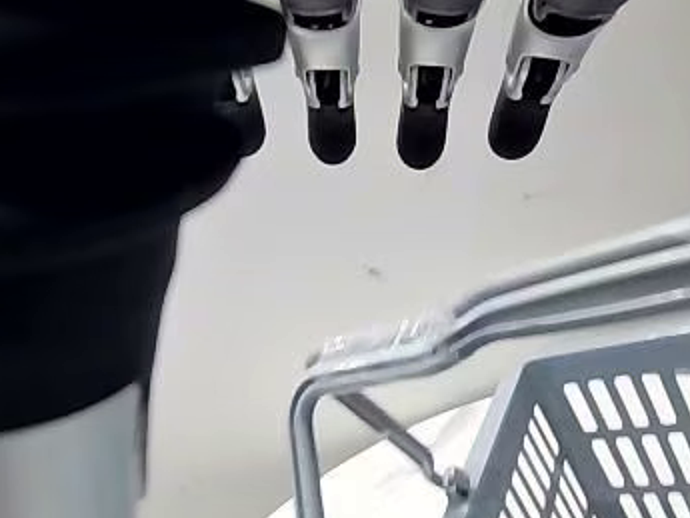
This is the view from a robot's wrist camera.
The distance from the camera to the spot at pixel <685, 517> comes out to thirty-six centimetres.
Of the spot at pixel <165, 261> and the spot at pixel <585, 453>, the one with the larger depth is the spot at pixel <585, 453>.
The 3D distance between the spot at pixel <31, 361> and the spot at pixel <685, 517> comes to forty centimetres.
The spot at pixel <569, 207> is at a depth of fifty-three centimetres.
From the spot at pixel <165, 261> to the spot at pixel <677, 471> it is thirty-five centimetres.
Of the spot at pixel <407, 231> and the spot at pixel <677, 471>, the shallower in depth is the spot at pixel <677, 471>.
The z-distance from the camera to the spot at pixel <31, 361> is seven centimetres.
